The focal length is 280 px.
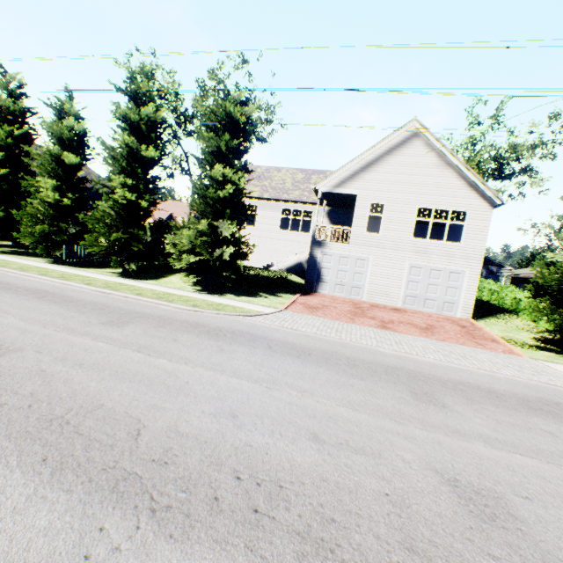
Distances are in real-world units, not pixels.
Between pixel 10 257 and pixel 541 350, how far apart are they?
29.2 meters

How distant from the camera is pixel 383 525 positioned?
280 cm

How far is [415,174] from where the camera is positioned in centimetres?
1717

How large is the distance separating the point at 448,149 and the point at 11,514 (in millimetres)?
20610

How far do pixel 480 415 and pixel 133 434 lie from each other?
613cm

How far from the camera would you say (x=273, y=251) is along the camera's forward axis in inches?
979

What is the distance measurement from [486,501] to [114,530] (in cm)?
397

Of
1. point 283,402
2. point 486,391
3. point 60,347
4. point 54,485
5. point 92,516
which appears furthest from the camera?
point 486,391

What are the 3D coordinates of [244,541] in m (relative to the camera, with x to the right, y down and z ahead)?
(-0.33, 2.26, 2.45)

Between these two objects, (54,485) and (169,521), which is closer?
(169,521)

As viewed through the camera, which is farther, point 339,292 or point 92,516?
point 339,292

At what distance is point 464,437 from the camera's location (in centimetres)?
463

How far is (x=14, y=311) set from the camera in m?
7.52

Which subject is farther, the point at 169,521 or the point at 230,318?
the point at 230,318

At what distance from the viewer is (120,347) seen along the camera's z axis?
618 centimetres

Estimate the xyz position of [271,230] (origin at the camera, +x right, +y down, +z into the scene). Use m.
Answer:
(-0.89, -4.46, 24.81)

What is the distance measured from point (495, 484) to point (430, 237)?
24.4 metres

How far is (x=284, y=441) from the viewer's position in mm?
3863

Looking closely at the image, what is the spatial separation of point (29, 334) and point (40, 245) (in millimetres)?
14427

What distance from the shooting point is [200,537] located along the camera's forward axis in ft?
7.96

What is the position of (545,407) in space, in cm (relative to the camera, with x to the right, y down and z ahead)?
(596, 285, 635)

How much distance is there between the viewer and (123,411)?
400 centimetres

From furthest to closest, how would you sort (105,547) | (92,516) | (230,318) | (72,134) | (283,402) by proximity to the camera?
(72,134) → (230,318) → (283,402) → (92,516) → (105,547)
